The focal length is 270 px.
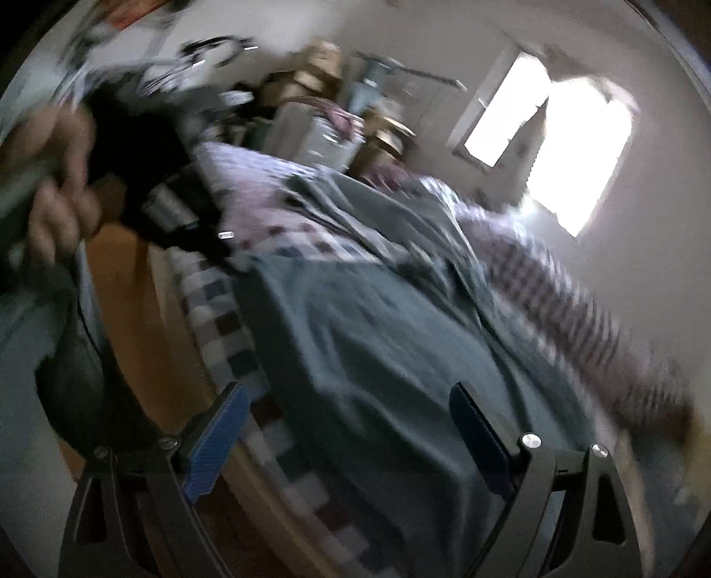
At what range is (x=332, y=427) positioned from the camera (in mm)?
183

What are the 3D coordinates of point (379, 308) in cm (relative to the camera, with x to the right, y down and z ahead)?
(3.0, -0.1, 28.9)

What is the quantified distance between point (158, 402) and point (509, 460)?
86.2 centimetres

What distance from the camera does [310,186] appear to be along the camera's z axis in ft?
1.436

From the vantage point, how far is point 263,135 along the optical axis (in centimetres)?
131.7

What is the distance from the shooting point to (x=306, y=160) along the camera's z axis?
1.227 meters

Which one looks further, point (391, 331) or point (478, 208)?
point (478, 208)

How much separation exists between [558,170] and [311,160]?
4.687 ft

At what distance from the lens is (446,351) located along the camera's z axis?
27.7cm

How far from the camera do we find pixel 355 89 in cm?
123.0

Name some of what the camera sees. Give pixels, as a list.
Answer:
- bright window [556,147]

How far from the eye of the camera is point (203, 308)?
0.848ft

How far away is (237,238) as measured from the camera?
1.048 feet

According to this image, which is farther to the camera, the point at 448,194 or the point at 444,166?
the point at 444,166

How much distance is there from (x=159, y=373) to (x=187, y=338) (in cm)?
63.9

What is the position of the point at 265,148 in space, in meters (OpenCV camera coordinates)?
(-0.479, -0.901, 1.293)

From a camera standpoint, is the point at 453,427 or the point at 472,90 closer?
the point at 453,427

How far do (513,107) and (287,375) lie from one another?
6.541ft
